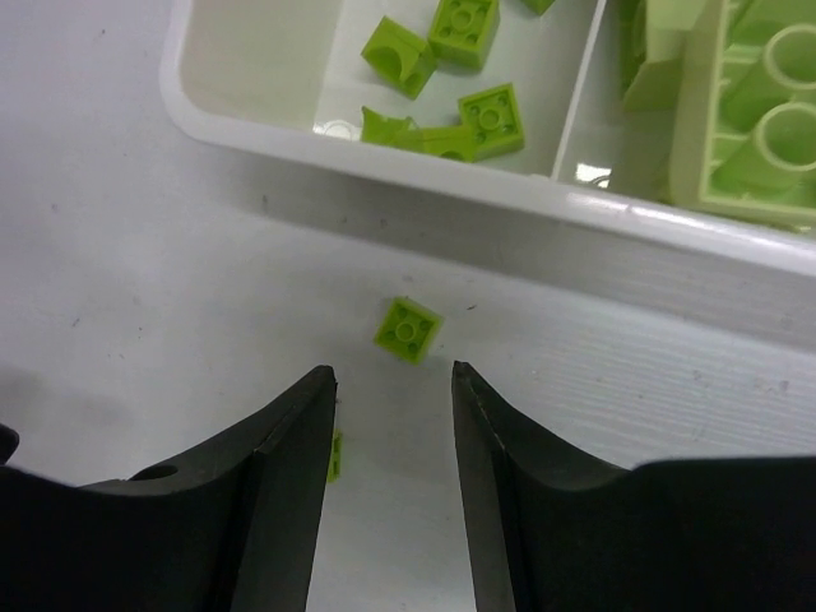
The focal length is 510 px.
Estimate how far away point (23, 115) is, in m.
0.195
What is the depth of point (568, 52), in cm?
14.9
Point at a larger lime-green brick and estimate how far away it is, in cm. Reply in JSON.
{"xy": [466, 24], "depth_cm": 14.2}
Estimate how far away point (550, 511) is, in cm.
4.5
